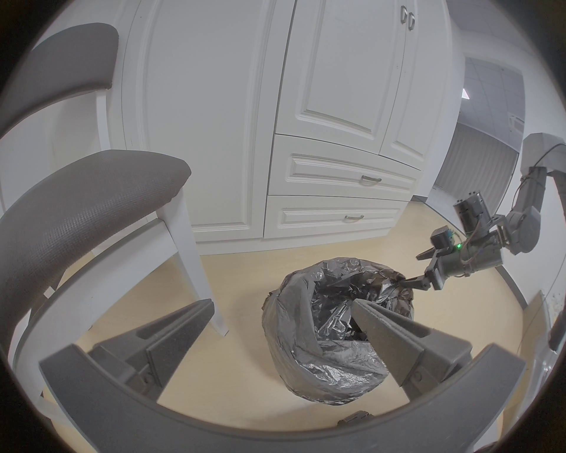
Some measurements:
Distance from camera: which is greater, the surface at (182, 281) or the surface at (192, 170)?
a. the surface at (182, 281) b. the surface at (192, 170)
a.

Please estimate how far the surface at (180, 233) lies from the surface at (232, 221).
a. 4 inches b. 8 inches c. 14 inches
c.

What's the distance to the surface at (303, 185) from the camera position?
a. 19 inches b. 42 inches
a.

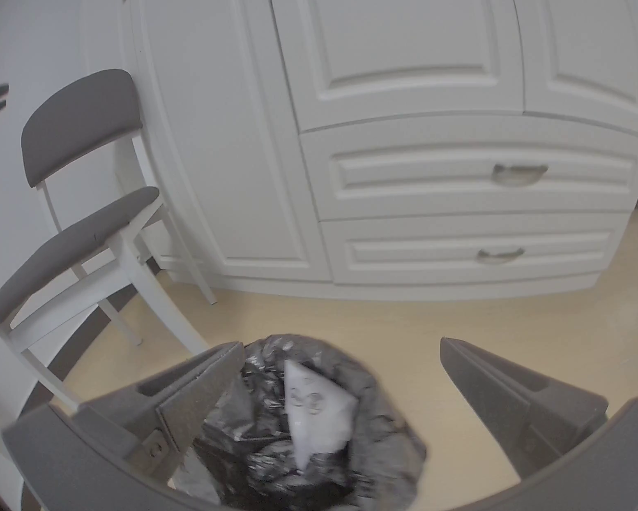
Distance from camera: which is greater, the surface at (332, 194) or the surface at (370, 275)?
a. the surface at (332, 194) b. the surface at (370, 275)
b.

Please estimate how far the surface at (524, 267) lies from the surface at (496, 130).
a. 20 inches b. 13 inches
b.

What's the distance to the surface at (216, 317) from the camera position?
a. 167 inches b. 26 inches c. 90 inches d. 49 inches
b.

